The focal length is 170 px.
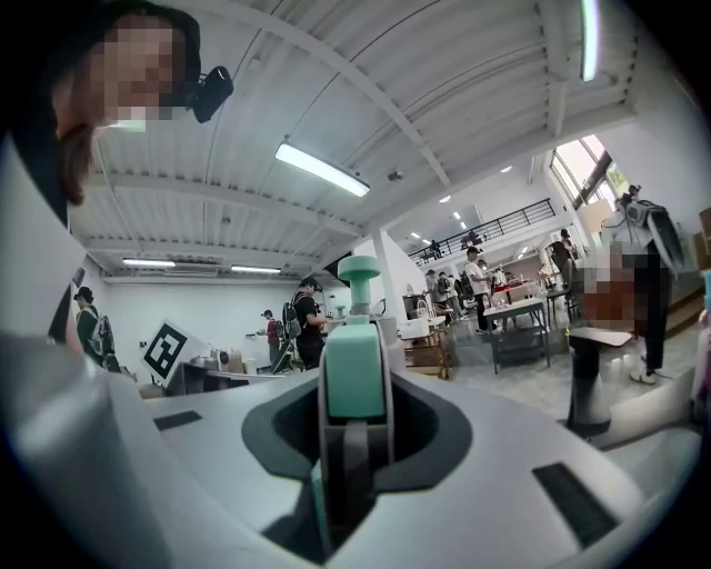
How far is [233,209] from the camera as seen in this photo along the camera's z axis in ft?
6.914

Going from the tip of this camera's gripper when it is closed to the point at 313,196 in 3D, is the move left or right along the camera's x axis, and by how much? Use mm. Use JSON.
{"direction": "left", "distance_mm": 656}

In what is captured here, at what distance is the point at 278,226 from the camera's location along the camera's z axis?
2850 mm

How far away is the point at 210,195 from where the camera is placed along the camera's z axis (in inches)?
60.86

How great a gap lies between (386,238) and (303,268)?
267.2cm

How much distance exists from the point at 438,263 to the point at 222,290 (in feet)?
23.811

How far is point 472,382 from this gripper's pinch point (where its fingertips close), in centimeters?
230.9

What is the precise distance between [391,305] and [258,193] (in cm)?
274.4

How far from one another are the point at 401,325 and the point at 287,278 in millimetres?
3991

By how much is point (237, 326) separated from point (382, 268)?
14.004 feet

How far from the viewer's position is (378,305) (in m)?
3.799

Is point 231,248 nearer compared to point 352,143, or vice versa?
point 352,143

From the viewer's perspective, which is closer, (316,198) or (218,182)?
(218,182)

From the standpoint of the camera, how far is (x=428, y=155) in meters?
1.663

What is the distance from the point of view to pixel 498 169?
1724 mm

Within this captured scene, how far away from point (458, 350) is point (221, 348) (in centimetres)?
544.7

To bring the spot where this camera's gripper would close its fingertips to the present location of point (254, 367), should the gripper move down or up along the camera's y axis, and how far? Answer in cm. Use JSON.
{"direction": "down", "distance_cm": 215.9}

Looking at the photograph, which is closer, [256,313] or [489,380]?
[489,380]

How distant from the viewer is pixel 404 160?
6.285 feet

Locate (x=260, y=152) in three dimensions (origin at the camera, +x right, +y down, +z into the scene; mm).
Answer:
(-1063, -1432, 1405)

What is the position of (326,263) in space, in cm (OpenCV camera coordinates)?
(-83.2, -51.4, 435.4)

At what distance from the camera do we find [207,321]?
11.723 ft

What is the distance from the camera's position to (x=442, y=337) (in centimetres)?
211.6

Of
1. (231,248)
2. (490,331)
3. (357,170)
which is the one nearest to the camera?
(490,331)

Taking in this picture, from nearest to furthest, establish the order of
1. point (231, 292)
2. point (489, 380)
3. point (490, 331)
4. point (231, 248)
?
point (489, 380), point (490, 331), point (231, 248), point (231, 292)

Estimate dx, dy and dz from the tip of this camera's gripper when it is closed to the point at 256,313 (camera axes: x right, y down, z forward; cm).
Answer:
(-298.2, 84.8, 434.9)

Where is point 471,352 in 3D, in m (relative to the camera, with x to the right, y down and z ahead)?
(1.679, 1.025, 2.087)
